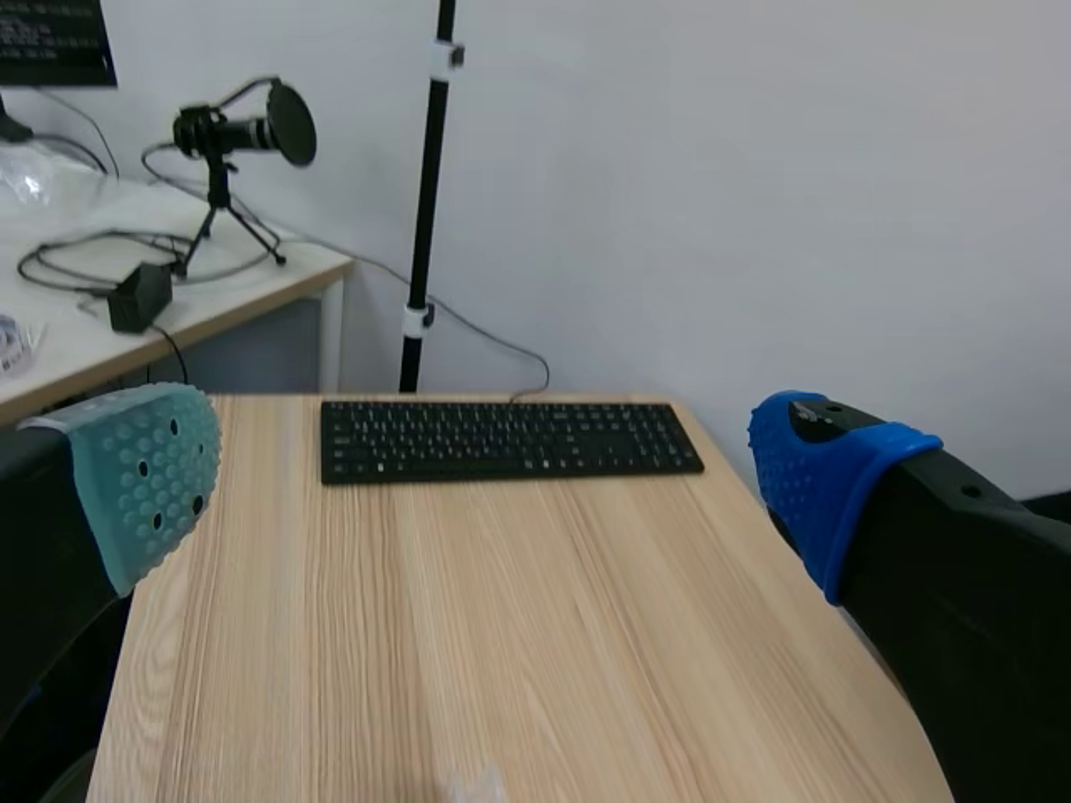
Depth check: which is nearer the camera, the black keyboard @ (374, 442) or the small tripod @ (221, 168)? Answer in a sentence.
Between the small tripod @ (221, 168) and the black keyboard @ (374, 442), the nearer to the camera turns out to be the black keyboard.
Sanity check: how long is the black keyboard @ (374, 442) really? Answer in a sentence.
The maximum extent of the black keyboard @ (374, 442) is roughly 40.5 centimeters.
